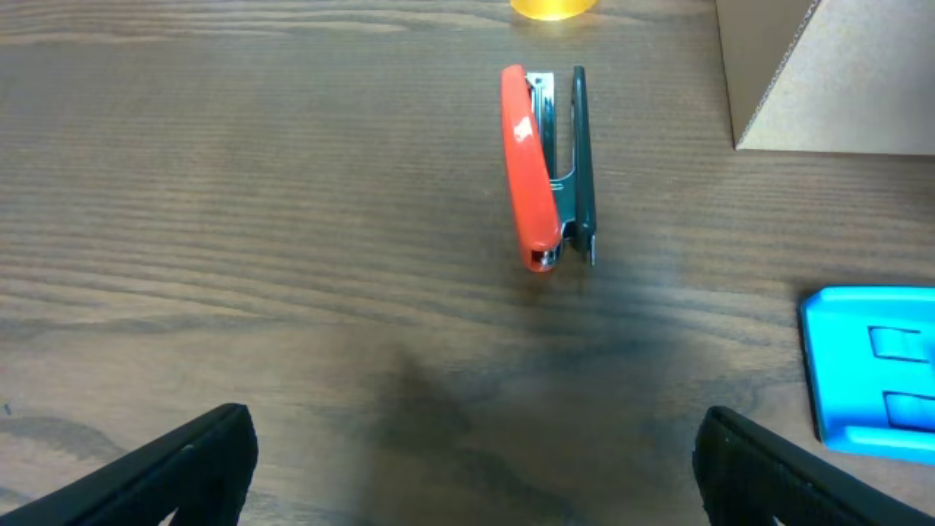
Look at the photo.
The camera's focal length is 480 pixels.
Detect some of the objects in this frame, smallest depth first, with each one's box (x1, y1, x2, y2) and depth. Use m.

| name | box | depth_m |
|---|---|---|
| blue plastic tray | [802, 286, 935, 463] | 0.158 |
| cardboard box | [716, 0, 935, 155] | 0.171 |
| red stapler | [501, 64, 596, 272] | 0.180 |

